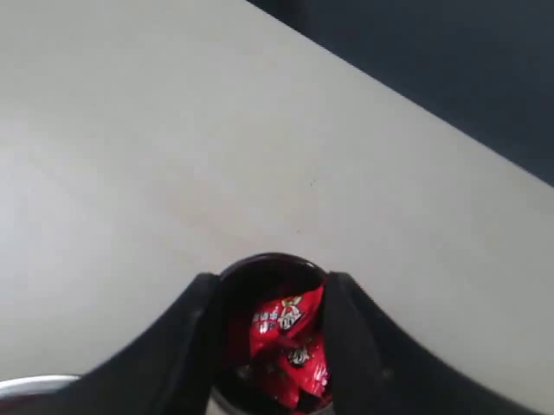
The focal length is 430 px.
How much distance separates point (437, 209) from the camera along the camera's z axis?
27.3 cm

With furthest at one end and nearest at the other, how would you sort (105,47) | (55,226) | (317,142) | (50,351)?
(105,47) > (317,142) > (55,226) > (50,351)

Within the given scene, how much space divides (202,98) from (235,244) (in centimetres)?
11.0

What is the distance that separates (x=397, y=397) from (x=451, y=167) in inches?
9.80

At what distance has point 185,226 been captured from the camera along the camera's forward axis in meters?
0.263

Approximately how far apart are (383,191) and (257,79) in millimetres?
121

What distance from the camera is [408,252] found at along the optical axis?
26.1 centimetres

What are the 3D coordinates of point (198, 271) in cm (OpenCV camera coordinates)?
(-4.5, 4.8, 25.2)

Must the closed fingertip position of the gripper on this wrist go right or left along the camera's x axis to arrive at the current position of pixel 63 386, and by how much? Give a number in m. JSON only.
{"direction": "left", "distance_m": 0.096}

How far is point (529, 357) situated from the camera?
23.9 centimetres

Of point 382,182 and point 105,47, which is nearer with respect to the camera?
point 382,182

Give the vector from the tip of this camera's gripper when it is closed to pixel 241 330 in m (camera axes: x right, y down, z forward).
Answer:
(-0.015, 0.030, 0.068)

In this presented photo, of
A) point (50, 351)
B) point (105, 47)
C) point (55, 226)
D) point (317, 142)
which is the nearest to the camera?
point (50, 351)

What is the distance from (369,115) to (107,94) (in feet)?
0.605

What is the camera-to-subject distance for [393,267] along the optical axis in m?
0.257

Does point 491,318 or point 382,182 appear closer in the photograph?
point 491,318

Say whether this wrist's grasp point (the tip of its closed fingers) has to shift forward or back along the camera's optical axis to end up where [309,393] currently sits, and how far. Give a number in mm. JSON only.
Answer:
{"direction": "forward", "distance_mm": 54}

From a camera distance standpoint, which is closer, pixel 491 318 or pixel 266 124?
pixel 491 318

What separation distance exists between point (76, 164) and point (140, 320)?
11.1 centimetres

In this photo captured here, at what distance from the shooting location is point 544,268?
0.260 m

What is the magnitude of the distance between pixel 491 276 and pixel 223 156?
18.2 centimetres

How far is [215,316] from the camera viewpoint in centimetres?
10.2

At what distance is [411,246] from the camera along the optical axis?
0.862ft

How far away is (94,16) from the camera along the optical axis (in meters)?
0.331

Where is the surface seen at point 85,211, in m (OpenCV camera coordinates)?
(-0.118, 0.013, 0.265)

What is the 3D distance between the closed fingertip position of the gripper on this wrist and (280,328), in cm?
6.4

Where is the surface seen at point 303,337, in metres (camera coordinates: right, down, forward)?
(0.012, 0.063, 0.181)
